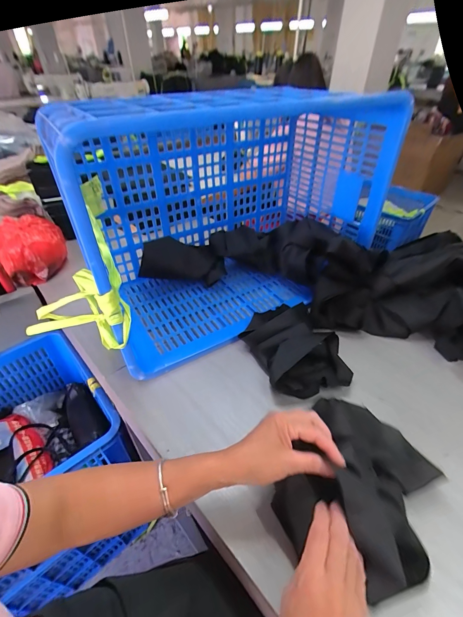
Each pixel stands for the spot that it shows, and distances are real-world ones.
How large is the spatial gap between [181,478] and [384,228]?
1.460 meters

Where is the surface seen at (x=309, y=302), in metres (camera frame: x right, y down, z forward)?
(0.185, -0.014, 0.705)

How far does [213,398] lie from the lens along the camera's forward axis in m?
0.563

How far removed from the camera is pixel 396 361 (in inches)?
23.50

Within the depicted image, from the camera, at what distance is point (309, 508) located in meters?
0.351

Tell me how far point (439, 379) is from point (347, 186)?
0.460 metres

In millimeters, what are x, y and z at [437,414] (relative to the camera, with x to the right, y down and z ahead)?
(355, 183, 514)

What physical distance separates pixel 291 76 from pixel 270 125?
1.912ft

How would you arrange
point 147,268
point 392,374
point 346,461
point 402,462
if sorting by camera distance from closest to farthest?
point 346,461 → point 402,462 → point 392,374 → point 147,268

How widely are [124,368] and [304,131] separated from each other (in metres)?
0.702

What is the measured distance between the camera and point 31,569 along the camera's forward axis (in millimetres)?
670

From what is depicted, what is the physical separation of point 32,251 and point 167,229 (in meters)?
0.347

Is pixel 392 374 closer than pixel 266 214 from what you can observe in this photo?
Yes

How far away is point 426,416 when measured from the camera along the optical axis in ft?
1.681

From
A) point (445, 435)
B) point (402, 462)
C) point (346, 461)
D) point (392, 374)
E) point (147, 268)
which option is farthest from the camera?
point (147, 268)

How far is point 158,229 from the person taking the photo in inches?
29.13

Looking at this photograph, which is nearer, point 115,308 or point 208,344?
point 115,308

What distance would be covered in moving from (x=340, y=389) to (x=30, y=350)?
2.619 ft

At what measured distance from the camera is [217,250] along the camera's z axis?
754 millimetres

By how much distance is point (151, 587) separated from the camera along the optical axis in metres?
0.425

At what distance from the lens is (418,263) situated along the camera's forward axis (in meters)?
0.609

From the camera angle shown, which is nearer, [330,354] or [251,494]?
[251,494]

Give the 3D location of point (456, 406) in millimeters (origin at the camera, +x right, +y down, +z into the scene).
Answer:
(394, 172, 522)
